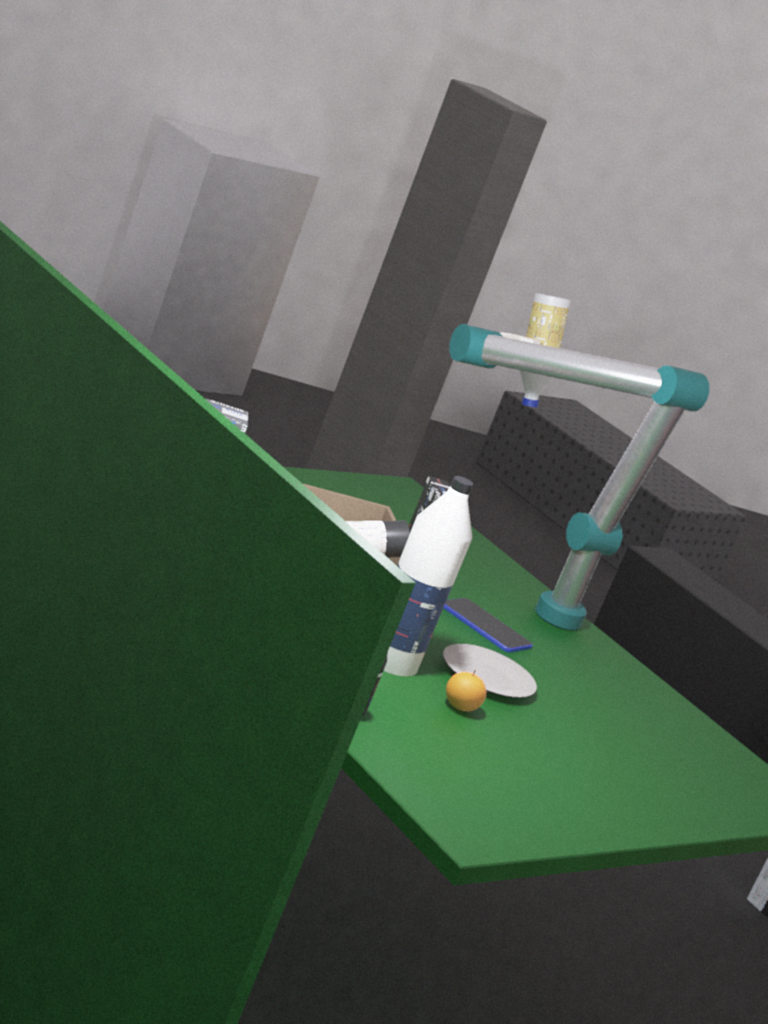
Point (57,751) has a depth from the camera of 2.47 metres.
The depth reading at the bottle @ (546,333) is 3.34 metres.
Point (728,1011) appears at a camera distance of 3.51 metres.
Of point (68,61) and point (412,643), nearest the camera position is point (412,643).
